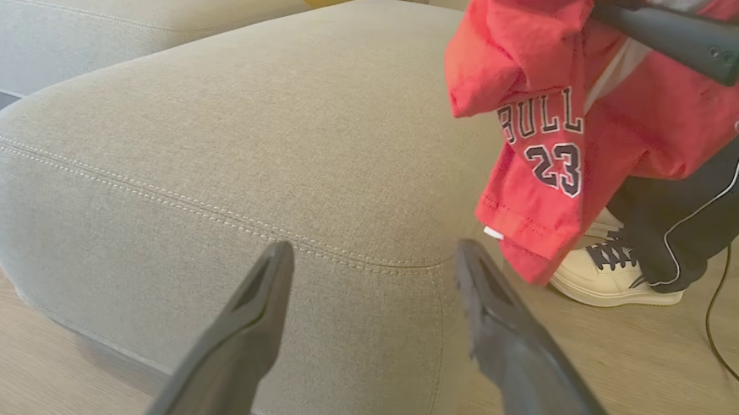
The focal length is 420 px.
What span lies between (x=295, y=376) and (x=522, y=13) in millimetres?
323

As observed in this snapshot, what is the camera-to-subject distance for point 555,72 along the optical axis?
0.624 feet

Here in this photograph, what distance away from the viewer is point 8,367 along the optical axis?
1.860 feet

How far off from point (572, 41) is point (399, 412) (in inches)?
12.45

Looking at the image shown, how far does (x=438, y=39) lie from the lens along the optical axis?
0.743 m

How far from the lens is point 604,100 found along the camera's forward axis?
8.60 inches

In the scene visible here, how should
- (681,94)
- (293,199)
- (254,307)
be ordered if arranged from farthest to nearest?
(293,199)
(681,94)
(254,307)

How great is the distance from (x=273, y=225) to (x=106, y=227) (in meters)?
0.162

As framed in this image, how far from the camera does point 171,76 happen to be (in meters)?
0.481

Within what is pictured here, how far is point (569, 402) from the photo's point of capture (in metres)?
0.062

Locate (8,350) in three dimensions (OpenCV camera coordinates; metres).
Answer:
(-0.509, 0.202, 0.588)

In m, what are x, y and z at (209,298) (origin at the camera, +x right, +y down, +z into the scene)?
(-0.135, 0.077, 0.356)

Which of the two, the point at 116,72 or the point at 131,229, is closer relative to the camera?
the point at 131,229

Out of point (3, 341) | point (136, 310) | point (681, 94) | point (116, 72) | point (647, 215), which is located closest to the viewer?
point (681, 94)

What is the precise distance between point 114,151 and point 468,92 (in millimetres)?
325

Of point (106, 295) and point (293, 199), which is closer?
point (293, 199)

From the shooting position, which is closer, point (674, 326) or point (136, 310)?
point (136, 310)

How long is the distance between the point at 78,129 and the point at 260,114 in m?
0.170

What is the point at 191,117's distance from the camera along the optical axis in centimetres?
40.9

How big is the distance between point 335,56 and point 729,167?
580 mm

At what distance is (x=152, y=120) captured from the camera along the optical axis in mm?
406

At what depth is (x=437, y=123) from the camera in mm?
453

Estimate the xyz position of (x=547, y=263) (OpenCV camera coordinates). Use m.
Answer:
(0.102, 0.032, 0.234)
